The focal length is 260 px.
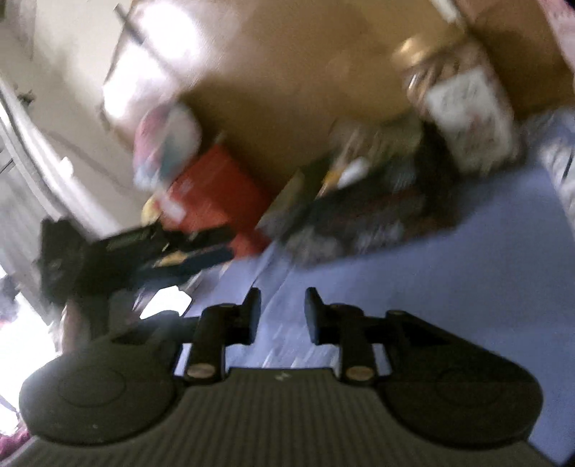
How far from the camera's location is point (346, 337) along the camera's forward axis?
7.2 centimetres

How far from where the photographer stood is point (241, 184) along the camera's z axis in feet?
1.53

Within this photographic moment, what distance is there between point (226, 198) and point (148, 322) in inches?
14.99

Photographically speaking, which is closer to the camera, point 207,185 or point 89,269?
point 89,269

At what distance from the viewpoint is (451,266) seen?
6.77 inches

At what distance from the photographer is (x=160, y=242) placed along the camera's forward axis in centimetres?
17.5

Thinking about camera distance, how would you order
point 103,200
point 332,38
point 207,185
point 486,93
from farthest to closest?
point 103,200 > point 207,185 > point 332,38 > point 486,93

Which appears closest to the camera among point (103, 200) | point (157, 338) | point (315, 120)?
point (157, 338)

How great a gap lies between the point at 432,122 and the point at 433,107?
0.050ft

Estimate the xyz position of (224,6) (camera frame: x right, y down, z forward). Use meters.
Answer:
(-0.078, -0.313, 0.270)

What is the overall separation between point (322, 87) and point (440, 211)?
23.5 cm

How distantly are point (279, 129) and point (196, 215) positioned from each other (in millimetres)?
213

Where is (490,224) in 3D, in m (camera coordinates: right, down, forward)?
(0.168, -0.005, 0.165)

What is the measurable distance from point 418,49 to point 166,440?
0.936 ft

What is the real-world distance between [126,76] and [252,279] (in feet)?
1.68

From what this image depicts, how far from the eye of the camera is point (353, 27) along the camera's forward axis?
242 millimetres

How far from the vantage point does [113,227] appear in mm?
763

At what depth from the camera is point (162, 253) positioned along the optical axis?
0.19m

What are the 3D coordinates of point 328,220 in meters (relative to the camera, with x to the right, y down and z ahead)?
(0.046, -0.010, 0.254)

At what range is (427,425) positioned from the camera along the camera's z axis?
3.6cm

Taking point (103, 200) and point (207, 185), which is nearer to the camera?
point (207, 185)

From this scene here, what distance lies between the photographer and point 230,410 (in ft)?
0.14

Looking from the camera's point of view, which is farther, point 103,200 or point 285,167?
point 103,200
